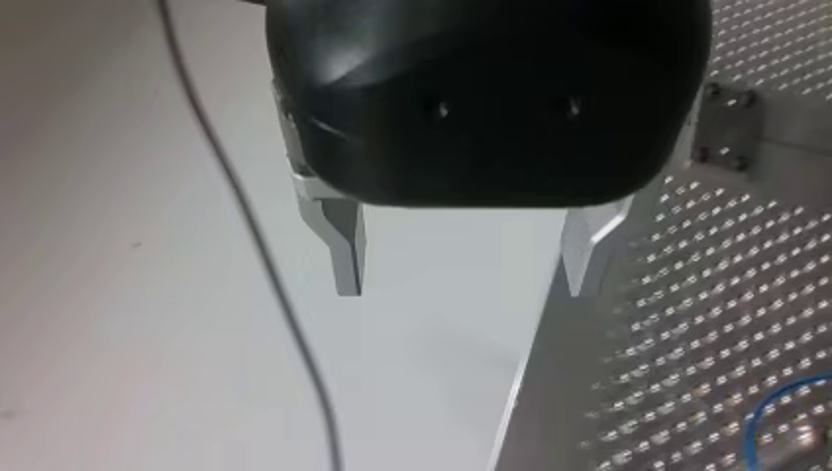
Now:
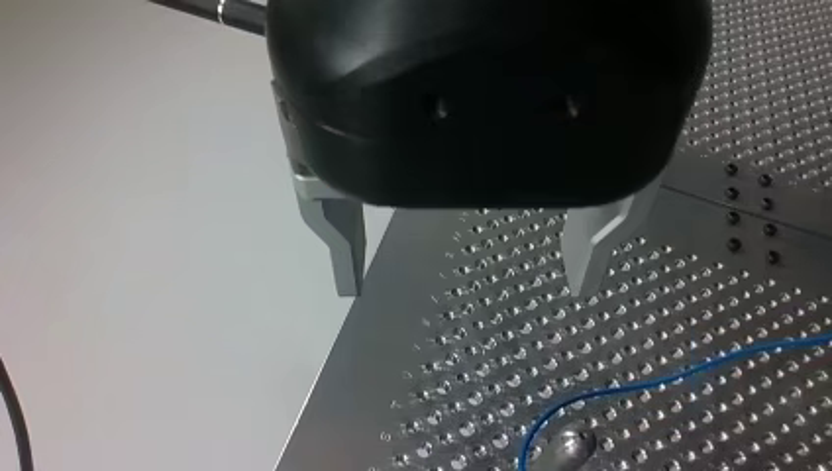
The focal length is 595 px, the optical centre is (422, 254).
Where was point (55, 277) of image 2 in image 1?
[306, 282]
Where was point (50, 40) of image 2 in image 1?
[254, 71]
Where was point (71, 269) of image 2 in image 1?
[316, 275]
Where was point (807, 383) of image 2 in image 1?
out of view
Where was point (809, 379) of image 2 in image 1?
out of view
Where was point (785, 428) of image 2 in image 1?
out of view
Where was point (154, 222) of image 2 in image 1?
[371, 230]
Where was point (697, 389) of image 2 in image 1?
out of view
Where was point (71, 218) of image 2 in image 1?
[307, 231]
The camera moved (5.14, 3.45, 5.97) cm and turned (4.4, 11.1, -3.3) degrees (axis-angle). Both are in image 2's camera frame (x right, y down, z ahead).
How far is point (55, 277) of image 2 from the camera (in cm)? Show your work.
In image 1: (306, 282)
Lens distortion: small
With the camera's turn undone = (306, 282) rotated by (-4.4, -11.1, 3.3) degrees = (176, 321)
Shift in x = 176 - 55 = 121 px
Pixels from centre = 176 - 422 = -246 px
Depth = (focal length * move right - pixels from centre * move ahead) / shift = (595 * 5.14 - (-246) * 5.97) / 121 = (3058.3 - (-1468.62)) / 121 = 4526.92 / 121 = 37.4 cm
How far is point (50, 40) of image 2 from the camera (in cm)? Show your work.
In image 1: (254, 71)
Lens distortion: small
With the camera's turn undone = (254, 71) rotated by (-4.4, -11.1, 3.3) degrees = (137, 95)
Shift in x = 137 - 50 = 87 px
Pixels from centre = 137 - 422 = -285 px
Depth = (focal length * move right - pixels from centre * move ahead) / shift = (595 * 5.14 - (-285) * 5.97) / 87 = (3058.3 - (-1701.45)) / 87 = 4759.75 / 87 = 54.7 cm
